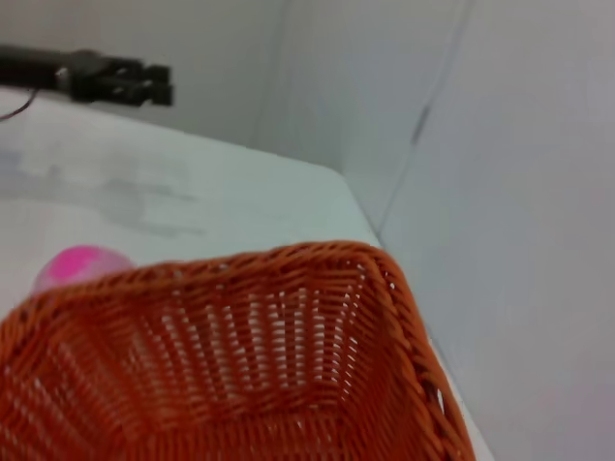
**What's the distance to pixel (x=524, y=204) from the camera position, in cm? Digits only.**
45.3

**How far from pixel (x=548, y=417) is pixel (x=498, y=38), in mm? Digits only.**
318

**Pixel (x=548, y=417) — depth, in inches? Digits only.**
15.7

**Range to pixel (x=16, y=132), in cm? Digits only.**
67.3

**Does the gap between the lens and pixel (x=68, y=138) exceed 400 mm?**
Yes.

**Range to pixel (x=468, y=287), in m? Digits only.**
0.511

